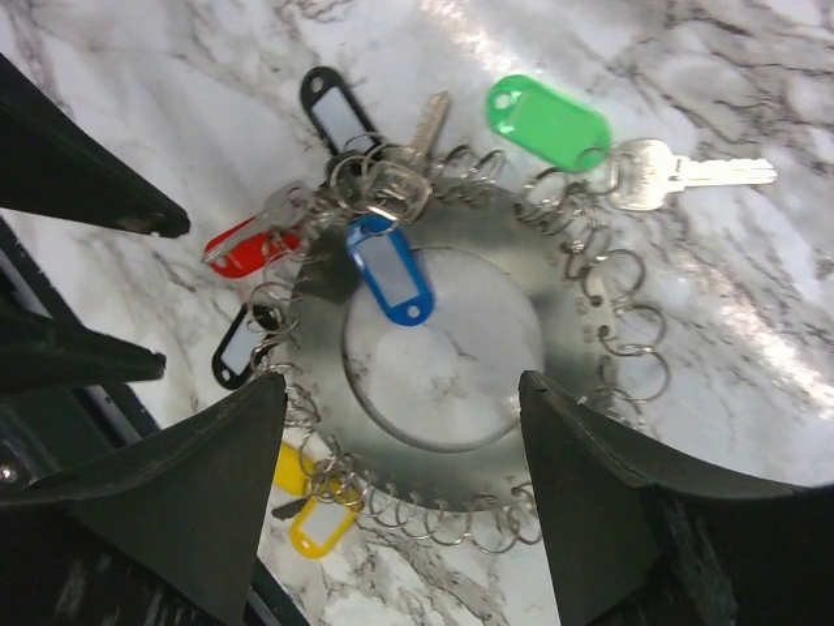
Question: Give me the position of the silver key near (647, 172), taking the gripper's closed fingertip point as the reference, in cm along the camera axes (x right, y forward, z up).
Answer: (8.7, 3.2, 7.1)

